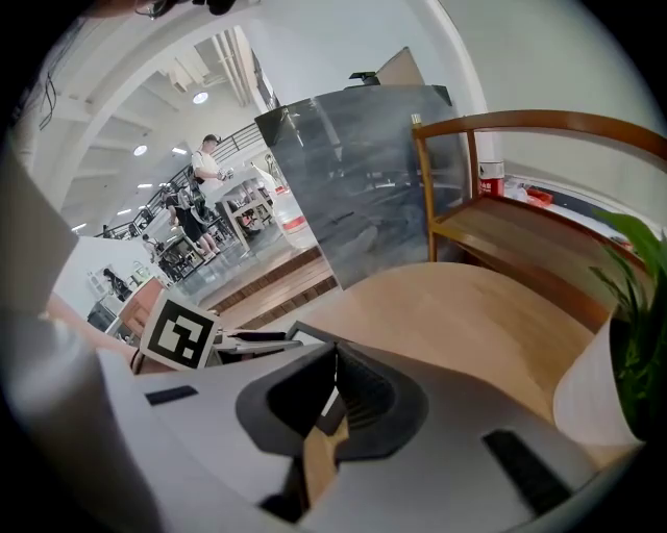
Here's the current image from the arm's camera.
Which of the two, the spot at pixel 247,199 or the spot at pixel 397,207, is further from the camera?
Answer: Looks like the spot at pixel 247,199.
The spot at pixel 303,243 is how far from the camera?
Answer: Somewhere near 129.8 centimeters.
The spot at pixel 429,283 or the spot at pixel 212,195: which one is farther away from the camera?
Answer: The spot at pixel 212,195 is the more distant one.
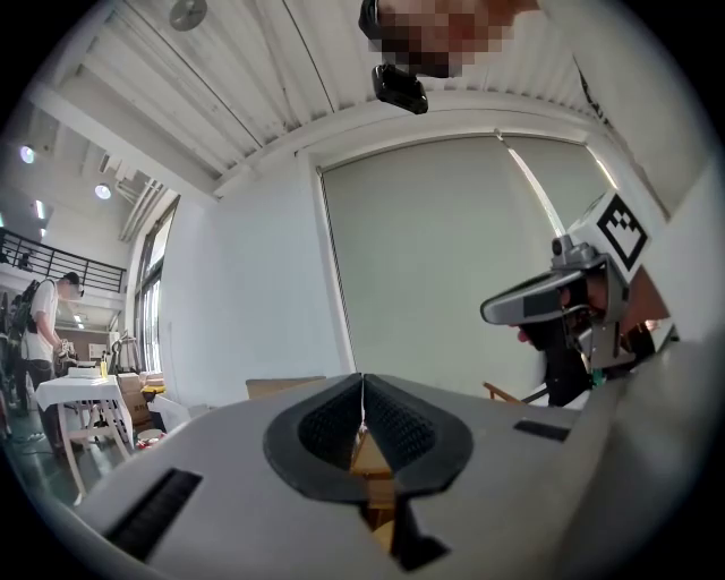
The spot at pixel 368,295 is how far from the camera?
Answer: Somewhere near 106.9 centimeters.
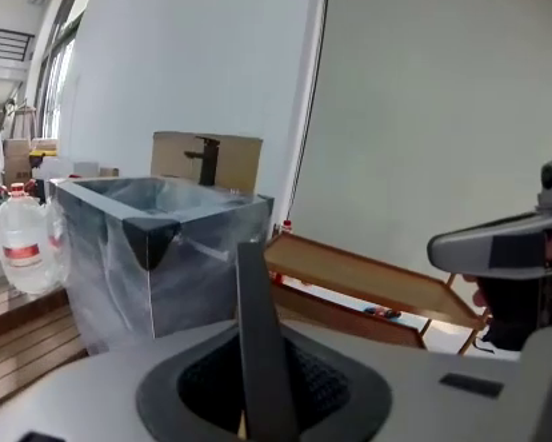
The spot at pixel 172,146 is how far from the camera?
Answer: Somewhere near 85.6 centimeters.
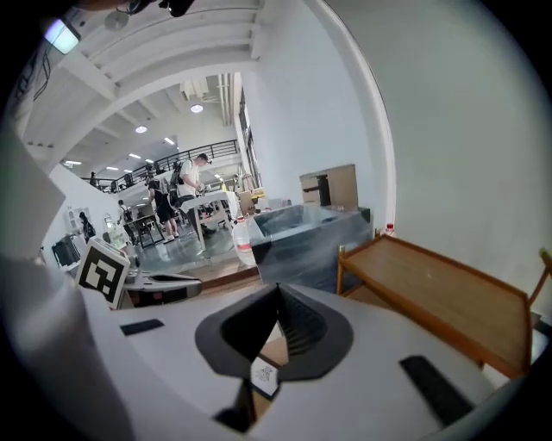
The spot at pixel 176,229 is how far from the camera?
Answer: Somewhere near 293.0 centimeters.
